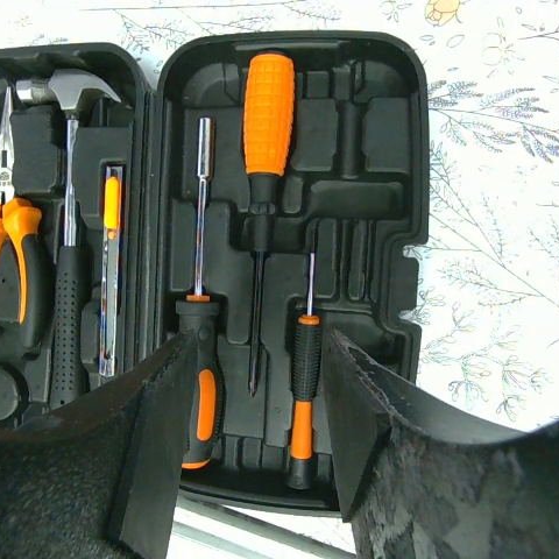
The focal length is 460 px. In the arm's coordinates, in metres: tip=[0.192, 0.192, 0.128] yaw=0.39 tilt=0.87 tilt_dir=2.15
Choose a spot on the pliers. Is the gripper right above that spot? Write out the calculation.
Pliers: at (6, 216)
Where the gripper would land: (301, 313)
Offset right in the picture ~ -0.183 m
Offset up in the picture ~ 0.058 m
Picture right, in the arm's axes = (cos(yaw), sin(yaw)) = (cos(0.39), sin(0.39)) = (0.925, 0.380)
Picture up, in the arm's axes = (-sin(yaw), cos(yaw)) = (-0.380, 0.925)
Move = offset right * picture right + offset up * picture up = -0.183 * (0.925, 0.380) + 0.058 * (-0.380, 0.925) = (-0.191, -0.016) m
New position = tip + move = (0.192, 0.192) + (-0.191, -0.016) = (0.001, 0.176) m
Distance to move = sqrt((-0.191)**2 + (-0.016)**2) = 0.192 m
Lined up (within 0.02 m)? 0.192 >= 0.02, so no
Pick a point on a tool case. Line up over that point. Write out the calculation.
Tool case: at (353, 191)
Where the gripper would land: (301, 313)
Offset right in the picture ~ 0.027 m
Offset up in the picture ~ 0.068 m
Picture right, in the arm's axes = (cos(yaw), sin(yaw)) = (cos(0.39), sin(0.39)) = (0.925, 0.380)
Picture up, in the arm's axes = (-sin(yaw), cos(yaw)) = (-0.380, 0.925)
Move = offset right * picture right + offset up * picture up = 0.027 * (0.925, 0.380) + 0.068 * (-0.380, 0.925) = (-0.001, 0.073) m
New position = tip + move = (0.192, 0.192) + (-0.001, 0.073) = (0.191, 0.265) m
Distance to move = sqrt((-0.001)**2 + 0.073**2) = 0.073 m
Lined up already (within 0.02 m)? 0.073 >= 0.02, so no
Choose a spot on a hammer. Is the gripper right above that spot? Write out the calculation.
Hammer: at (71, 87)
Where the gripper would land: (301, 313)
Offset right in the picture ~ -0.138 m
Offset up in the picture ~ 0.133 m
Picture right, in the arm's axes = (cos(yaw), sin(yaw)) = (cos(0.39), sin(0.39)) = (0.925, 0.380)
Picture up, in the arm's axes = (-sin(yaw), cos(yaw)) = (-0.380, 0.925)
Move = offset right * picture right + offset up * picture up = -0.138 * (0.925, 0.380) + 0.133 * (-0.380, 0.925) = (-0.178, 0.071) m
New position = tip + move = (0.192, 0.192) + (-0.178, 0.071) = (0.014, 0.263) m
Distance to move = sqrt((-0.178)**2 + 0.071**2) = 0.192 m
Lined up (within 0.02 m)? 0.192 >= 0.02, so no
